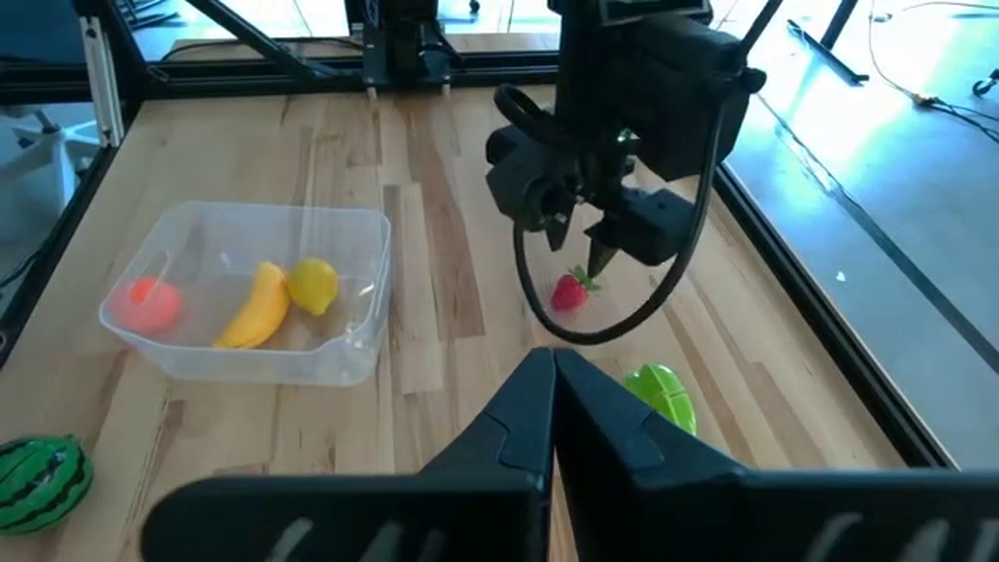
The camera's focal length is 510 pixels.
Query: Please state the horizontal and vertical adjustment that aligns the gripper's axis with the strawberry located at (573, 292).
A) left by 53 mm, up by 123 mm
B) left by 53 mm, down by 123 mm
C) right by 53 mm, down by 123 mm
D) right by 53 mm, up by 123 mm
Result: C)
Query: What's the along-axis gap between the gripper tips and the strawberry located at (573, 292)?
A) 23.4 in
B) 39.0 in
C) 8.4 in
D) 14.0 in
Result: D)
